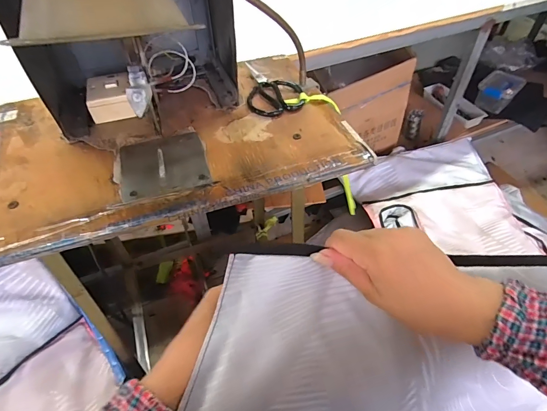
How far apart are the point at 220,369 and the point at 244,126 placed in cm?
41.2

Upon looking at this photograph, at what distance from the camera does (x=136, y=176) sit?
507 millimetres

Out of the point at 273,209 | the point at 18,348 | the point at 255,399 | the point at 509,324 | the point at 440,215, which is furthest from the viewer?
the point at 273,209

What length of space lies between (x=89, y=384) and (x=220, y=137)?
0.731 m

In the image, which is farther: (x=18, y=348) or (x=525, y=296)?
(x=18, y=348)

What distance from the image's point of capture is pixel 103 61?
686mm

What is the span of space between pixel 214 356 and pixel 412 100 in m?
1.589

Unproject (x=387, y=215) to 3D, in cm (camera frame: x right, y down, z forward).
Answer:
(36.6, 3.3, 110.6)

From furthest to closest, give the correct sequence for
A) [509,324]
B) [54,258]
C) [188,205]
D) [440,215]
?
[440,215]
[54,258]
[188,205]
[509,324]

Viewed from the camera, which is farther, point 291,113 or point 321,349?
point 291,113

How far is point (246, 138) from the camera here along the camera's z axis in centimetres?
56.7

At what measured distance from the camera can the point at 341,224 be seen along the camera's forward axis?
1.273m

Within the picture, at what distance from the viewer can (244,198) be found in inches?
19.09

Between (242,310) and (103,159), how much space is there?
1.258ft

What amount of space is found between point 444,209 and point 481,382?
77.0 cm

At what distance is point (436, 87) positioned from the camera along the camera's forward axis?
5.336 ft

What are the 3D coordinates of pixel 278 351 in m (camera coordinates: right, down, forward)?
(0.004, 0.122, 0.288)

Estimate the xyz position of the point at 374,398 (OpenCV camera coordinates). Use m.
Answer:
(0.095, 0.183, 0.326)

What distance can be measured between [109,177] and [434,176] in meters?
1.072

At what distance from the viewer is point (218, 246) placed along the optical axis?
1.178 meters

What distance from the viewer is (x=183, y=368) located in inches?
11.27

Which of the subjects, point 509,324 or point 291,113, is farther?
point 291,113

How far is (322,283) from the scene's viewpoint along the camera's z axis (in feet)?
1.008
